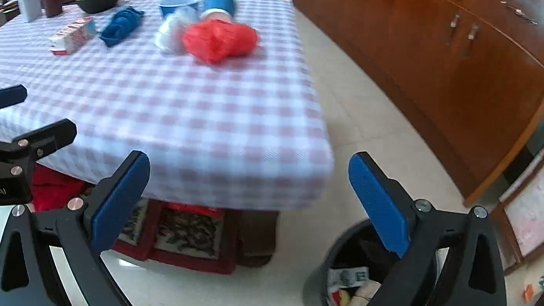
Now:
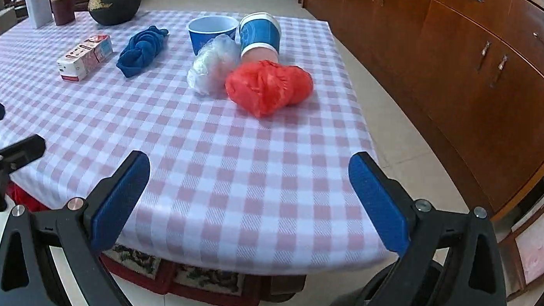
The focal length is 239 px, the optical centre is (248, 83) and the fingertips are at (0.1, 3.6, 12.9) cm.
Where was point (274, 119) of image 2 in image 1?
[223, 65]
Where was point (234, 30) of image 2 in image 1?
[197, 3]
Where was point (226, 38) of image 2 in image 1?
[188, 7]
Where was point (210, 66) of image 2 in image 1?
[172, 27]
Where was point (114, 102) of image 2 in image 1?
[95, 64]
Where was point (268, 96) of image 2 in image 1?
[215, 44]
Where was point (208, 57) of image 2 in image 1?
[171, 21]
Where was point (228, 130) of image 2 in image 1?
[184, 74]
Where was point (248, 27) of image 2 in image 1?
out of view
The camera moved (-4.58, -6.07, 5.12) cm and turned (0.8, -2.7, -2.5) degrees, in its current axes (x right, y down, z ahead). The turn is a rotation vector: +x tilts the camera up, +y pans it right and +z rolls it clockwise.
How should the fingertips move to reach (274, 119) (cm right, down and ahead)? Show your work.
In image 1: (223, 65)
Lens distortion: small
Corrected for the turn = (223, 65) rotated by (-0.8, 2.7, 2.5) degrees = (235, 68)
Shift in y = 68 - 119 = -51 px
Pixels from centre = 68 - 83 = -15 px
Depth = (focal length * move down - pixels from centre * move ahead) / shift = (239 * (-6.07) - (-15) * 5.12) / (-51) = (-1450.73 - (-76.8)) / (-51) = -1373.93 / (-51) = 26.9 cm
Right of the camera = (x - centre x) * depth / focal length = (274 - 248) * 26.9 / 239 = 2.9 cm
Down from the camera = (y - centre y) * depth / focal length = (119 - 83) * 26.9 / 239 = 4.1 cm
From the fingertips = (right, down, depth) - fingertips = (2.9, 4.1, 26.9) - (0.1, 3.6, 12.9) = (2.8, 0.5, 14.0) cm
Between the fingers? no
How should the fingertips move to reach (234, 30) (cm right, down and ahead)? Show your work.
In image 1: (197, 3)
Lens distortion: too large to triangulate
Depth ≈ 36.3 cm
Right of the camera ≈ -2.3 cm
Down from the camera ≈ -8.3 cm
From the fingertips = (right, down, depth) - fingertips = (-2.3, -8.3, 36.3) - (0.1, 3.6, 12.9) = (-2.4, -11.9, 23.4) cm
Between the fingers? no
